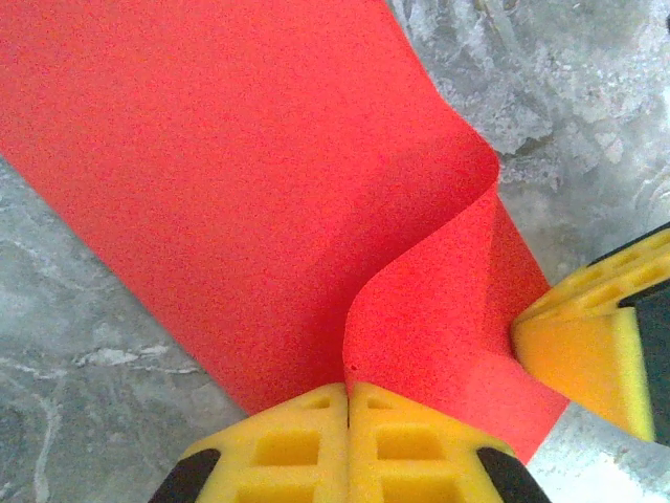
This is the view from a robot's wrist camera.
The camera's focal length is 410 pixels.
The scene depth at the surface at 557,235 is 14.4 centimetres.
The surface at 38,442 and the surface at 557,235 are 15.7 centimetres apart.
Relative to the camera, the surface at 448,422 sits at a depth of 7.1 centimetres.
The surface at 479,414 has a depth from the camera of 12.7 centimetres.
Measured from the camera, the surface at 383,397 is 8.1 centimetres away.
The z-distance from the camera to the surface at 355,225 is 10.9 centimetres.
The surface at 38,442 has a depth from the camera of 8.0 centimetres.
In camera coordinates, the surface at 31,144 has a depth of 8.0 centimetres.
